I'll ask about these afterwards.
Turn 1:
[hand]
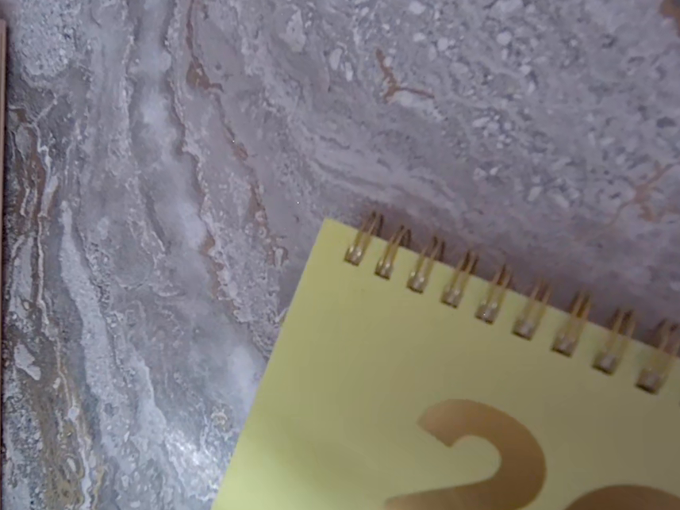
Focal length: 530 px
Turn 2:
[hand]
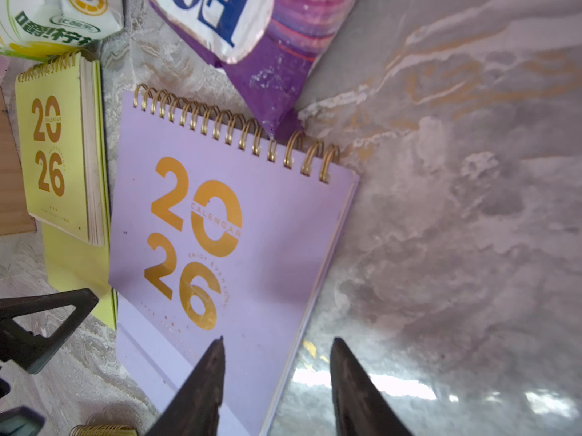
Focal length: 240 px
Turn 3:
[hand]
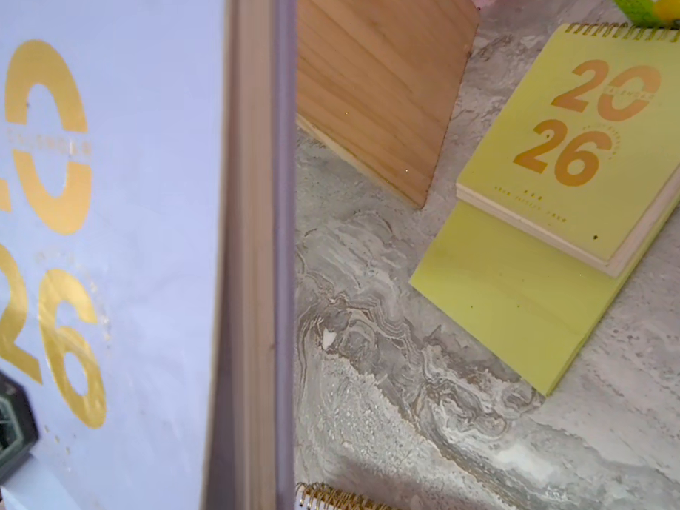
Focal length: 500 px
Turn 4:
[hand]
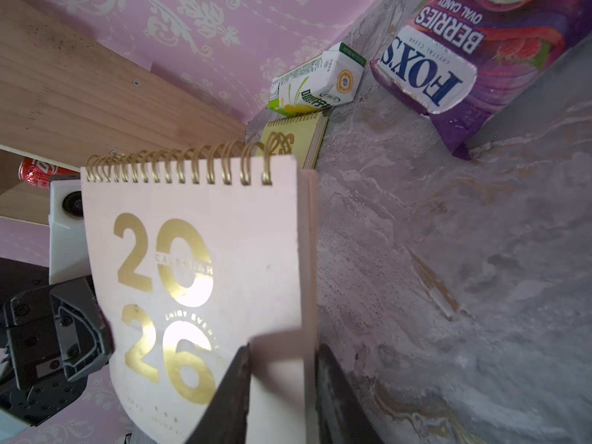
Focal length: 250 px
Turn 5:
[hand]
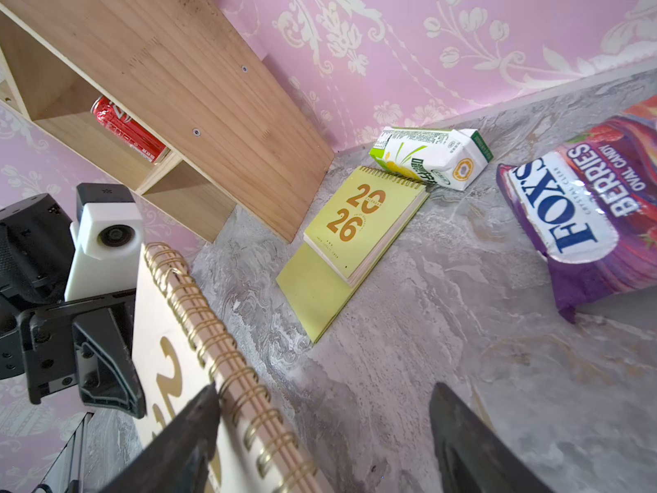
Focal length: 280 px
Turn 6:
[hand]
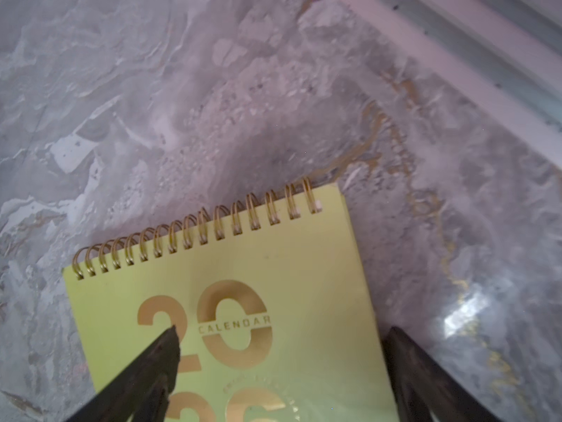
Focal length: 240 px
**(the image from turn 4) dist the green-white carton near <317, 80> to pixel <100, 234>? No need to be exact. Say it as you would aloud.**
twenty-five centimetres

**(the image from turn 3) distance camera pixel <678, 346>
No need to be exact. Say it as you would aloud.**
twenty-four centimetres

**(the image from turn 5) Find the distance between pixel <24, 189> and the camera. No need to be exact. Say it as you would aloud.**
sixty centimetres

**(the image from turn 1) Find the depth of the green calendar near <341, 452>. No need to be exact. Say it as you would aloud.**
fourteen centimetres

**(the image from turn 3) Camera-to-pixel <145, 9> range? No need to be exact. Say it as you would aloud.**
eight centimetres

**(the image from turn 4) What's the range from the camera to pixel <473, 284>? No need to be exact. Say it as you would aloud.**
seventeen centimetres

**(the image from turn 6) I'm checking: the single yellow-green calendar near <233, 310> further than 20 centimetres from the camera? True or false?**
false

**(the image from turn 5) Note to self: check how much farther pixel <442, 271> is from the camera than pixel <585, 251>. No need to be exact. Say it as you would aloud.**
nine centimetres

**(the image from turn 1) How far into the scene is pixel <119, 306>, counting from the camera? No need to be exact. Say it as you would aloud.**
seventeen centimetres

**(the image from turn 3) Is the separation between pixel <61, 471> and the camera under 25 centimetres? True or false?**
true

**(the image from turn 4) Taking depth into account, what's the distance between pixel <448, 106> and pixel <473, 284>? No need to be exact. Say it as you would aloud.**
eleven centimetres

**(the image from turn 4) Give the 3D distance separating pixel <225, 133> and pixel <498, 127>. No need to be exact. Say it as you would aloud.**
forty-four centimetres

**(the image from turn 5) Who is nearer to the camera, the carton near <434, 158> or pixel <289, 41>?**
the carton near <434, 158>

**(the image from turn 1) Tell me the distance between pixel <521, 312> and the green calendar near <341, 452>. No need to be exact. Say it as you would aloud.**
five centimetres

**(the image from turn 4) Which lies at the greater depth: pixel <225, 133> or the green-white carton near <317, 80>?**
pixel <225, 133>

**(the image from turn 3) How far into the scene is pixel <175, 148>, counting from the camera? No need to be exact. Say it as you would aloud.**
eight centimetres

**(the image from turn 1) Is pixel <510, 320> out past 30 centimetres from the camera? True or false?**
false

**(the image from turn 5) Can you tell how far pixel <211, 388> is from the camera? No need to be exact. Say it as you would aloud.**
nine centimetres

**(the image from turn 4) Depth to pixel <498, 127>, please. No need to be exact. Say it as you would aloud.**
eighteen centimetres

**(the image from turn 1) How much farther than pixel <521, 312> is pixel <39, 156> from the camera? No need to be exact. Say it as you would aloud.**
six centimetres

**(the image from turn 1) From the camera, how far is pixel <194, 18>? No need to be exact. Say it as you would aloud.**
eighteen centimetres

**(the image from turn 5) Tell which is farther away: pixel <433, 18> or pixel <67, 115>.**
pixel <67, 115>

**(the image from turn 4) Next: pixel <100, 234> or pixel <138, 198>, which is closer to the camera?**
pixel <138, 198>

